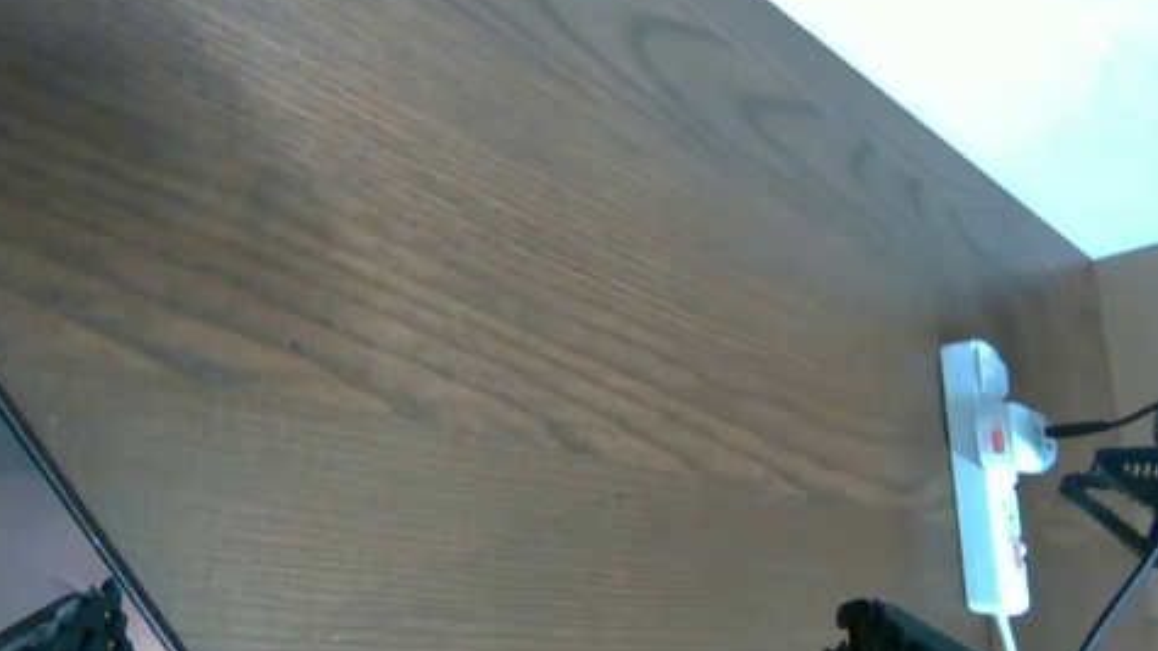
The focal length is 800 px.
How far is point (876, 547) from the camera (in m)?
0.517
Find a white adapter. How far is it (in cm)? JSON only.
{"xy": [1000, 444], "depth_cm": 57.6}
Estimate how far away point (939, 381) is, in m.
0.623
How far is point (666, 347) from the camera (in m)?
0.419
